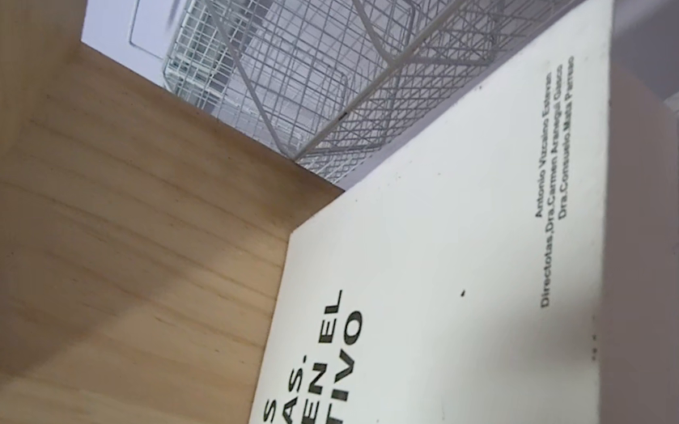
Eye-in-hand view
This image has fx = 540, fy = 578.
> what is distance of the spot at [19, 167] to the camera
Around 27.8 cm.
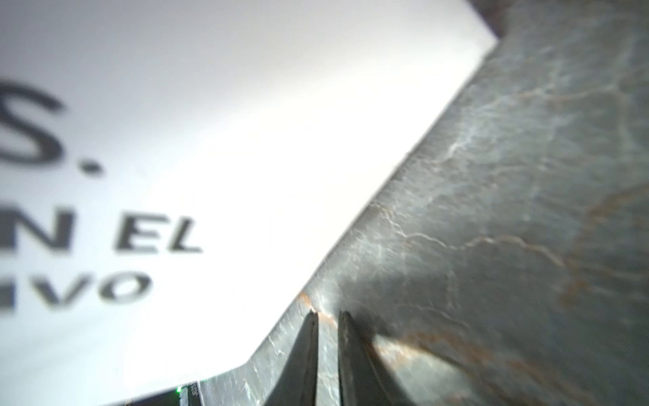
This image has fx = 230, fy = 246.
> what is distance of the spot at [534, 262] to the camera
Around 5.3 cm.
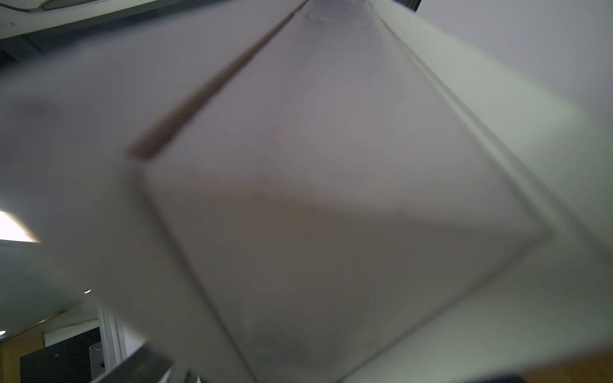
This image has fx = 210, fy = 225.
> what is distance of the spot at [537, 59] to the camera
Around 37.6 cm.
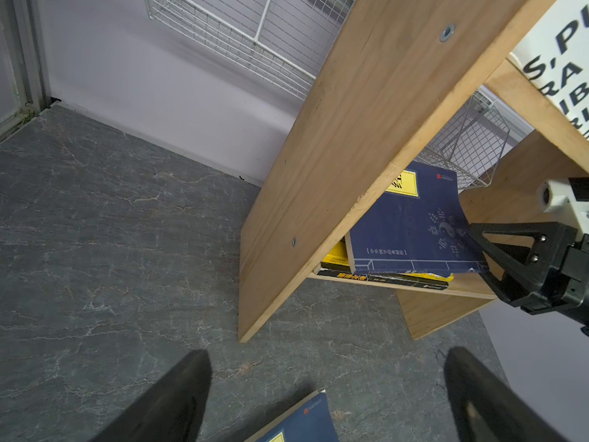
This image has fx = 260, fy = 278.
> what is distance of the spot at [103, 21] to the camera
Around 45.7 cm.
